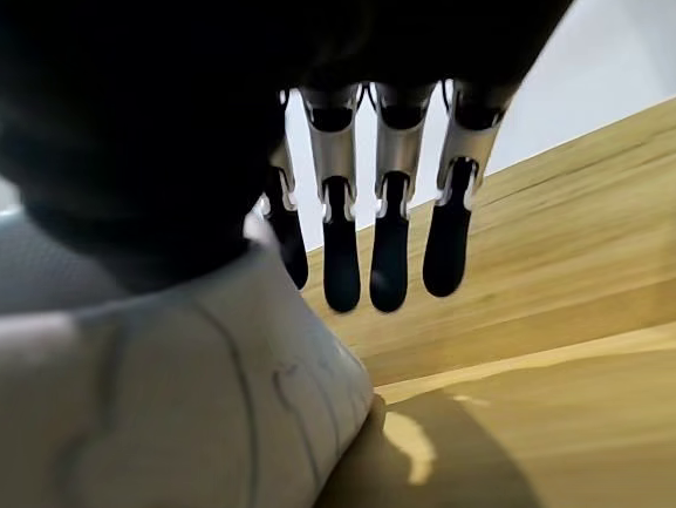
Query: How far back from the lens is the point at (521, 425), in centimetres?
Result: 9.5 centimetres
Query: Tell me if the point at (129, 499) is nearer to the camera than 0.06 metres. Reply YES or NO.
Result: YES
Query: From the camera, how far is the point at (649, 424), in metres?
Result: 0.078 metres
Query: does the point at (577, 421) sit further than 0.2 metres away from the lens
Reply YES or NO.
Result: NO
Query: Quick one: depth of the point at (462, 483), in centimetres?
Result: 6.4 centimetres
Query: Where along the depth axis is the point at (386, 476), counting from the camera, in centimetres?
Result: 7.0 centimetres
